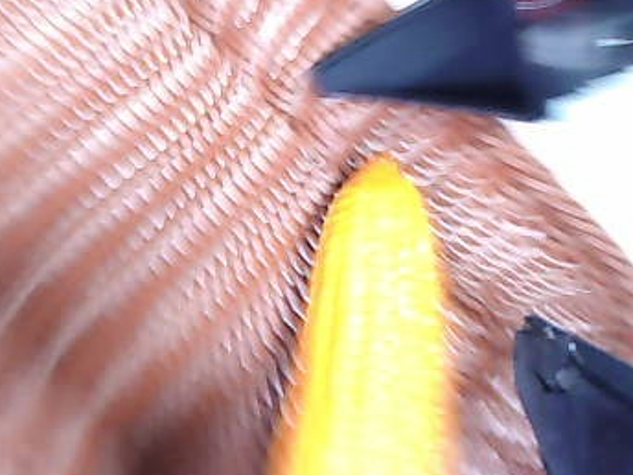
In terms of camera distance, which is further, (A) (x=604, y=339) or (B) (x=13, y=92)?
(A) (x=604, y=339)

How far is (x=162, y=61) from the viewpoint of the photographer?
296mm

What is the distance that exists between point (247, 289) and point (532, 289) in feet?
0.374

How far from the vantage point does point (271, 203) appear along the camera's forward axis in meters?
0.300

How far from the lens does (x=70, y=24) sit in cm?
28.7

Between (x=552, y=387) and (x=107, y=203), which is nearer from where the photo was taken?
(x=552, y=387)

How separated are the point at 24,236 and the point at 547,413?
20.5 cm

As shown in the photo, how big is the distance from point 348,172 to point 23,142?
0.117m

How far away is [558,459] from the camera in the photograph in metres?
0.092

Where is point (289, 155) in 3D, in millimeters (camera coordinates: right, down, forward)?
(-10, -30, 305)

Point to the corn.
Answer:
[365,382]

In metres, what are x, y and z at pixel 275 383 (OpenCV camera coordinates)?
(-0.014, 0.050, 0.290)

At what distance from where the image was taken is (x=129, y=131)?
0.289 m

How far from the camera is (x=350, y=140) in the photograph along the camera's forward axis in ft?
1.029

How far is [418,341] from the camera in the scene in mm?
276

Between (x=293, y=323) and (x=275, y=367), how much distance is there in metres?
0.016

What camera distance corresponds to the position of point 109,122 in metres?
0.287

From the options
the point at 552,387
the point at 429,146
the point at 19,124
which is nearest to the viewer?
the point at 552,387
